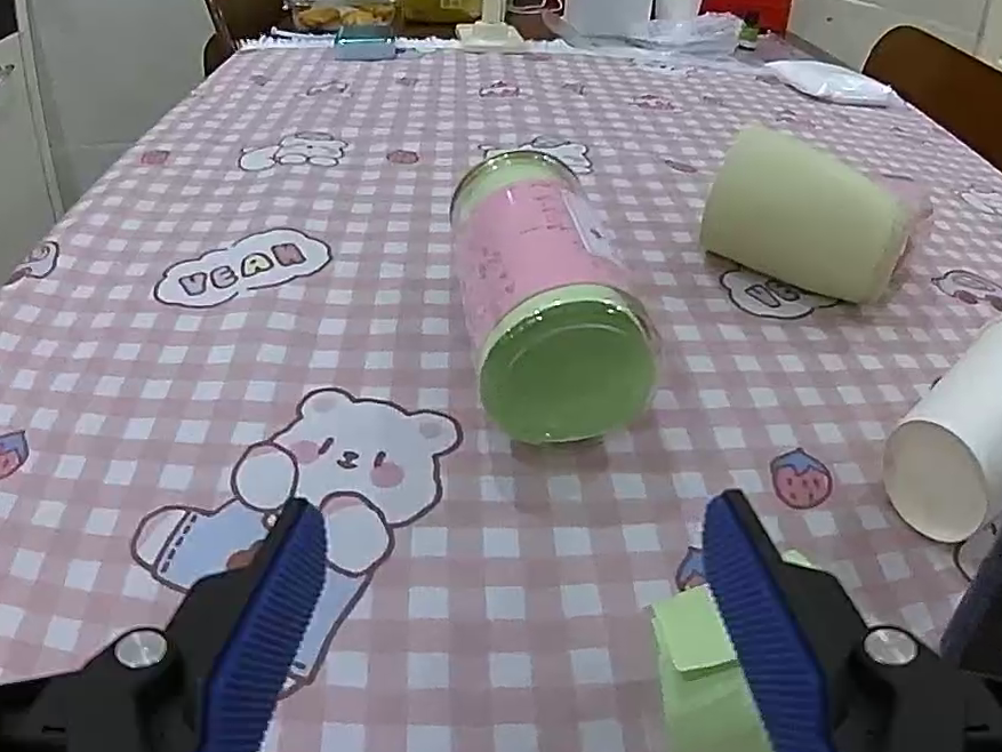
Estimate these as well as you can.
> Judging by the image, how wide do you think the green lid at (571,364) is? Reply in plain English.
I'd say 6.3 cm.
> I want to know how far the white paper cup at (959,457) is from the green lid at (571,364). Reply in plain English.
roughly 14.7 cm
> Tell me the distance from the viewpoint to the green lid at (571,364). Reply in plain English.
Depth: 24.6 cm.
